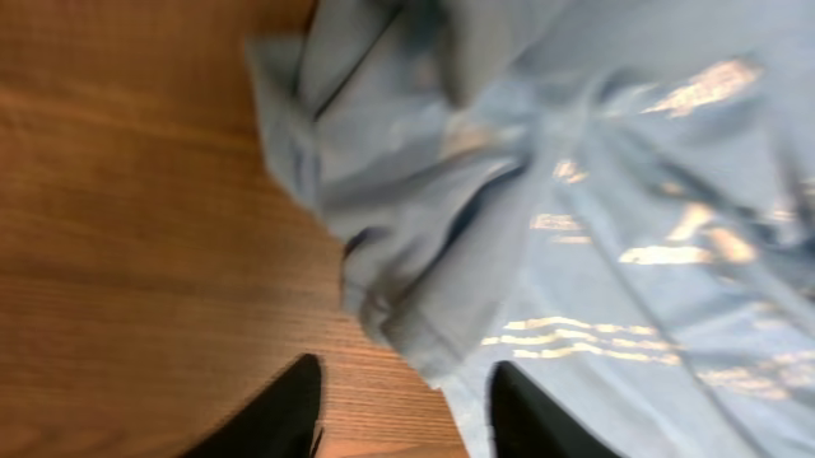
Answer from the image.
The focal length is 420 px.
need to line up on the T-shirt at pixel <544, 153>, how much each way
Right: 5.8 centimetres and up: 2.4 centimetres.
What is the depth gap between the gripper fingertips and the T-shirt at pixel <544, 153>, along the approach direction only?
10.2 centimetres.
